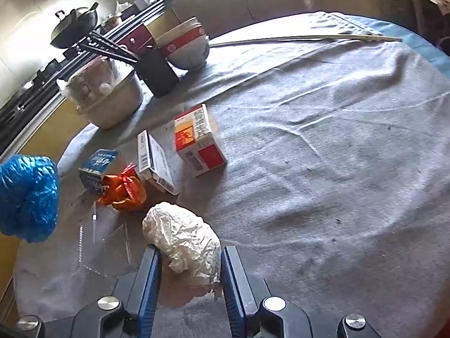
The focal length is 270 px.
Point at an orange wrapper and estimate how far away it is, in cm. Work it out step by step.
Position in the image: (125, 192)
Edges: (113, 175), (127, 210)
Size in pixels = sqrt((127 - 113)**2 + (210 - 175)**2) = 38 px
Actual size ~ 4.9 cm
Depth = focal length * actual size / size in pixels = 270 * 4.9 / 38 = 34.8 cm
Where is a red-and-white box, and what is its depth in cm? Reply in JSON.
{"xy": [196, 131], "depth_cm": 32.0}
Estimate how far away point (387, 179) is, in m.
0.195
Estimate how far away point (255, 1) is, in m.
1.249
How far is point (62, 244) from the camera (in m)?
0.399
